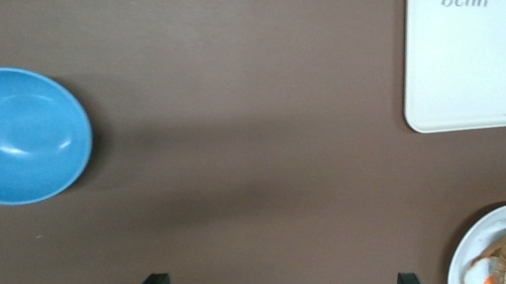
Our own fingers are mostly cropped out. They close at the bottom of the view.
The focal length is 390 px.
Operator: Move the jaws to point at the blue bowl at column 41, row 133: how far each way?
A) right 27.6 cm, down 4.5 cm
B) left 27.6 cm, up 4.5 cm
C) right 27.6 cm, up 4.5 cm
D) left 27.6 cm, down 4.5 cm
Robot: B)
